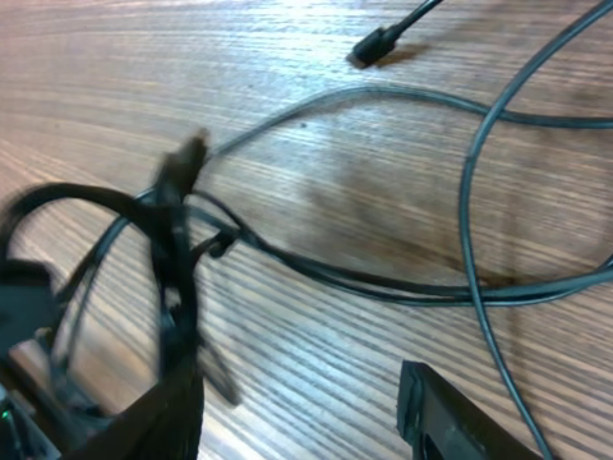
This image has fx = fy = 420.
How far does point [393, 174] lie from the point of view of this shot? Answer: 6.9 inches, roughly.
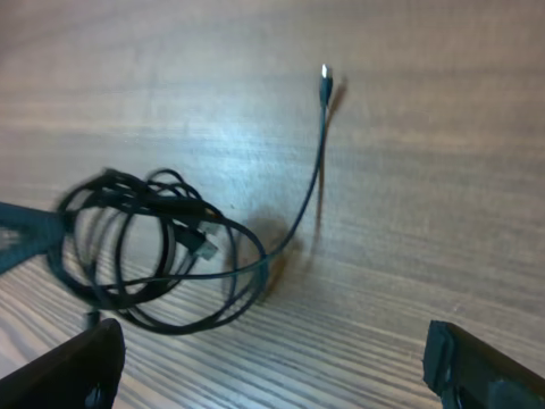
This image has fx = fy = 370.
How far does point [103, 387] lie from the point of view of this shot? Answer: 3.4 inches, roughly.
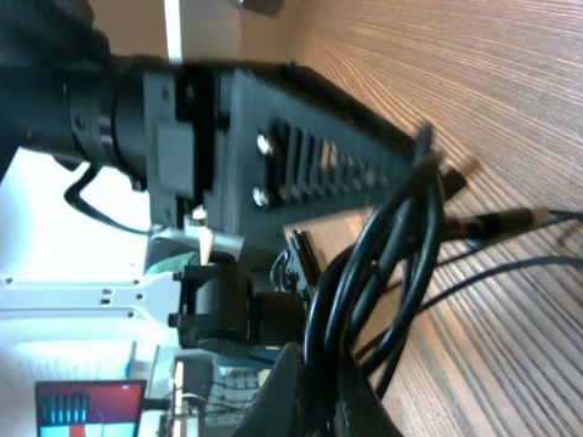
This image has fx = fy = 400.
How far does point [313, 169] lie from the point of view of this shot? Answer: 5.9 inches, roughly.
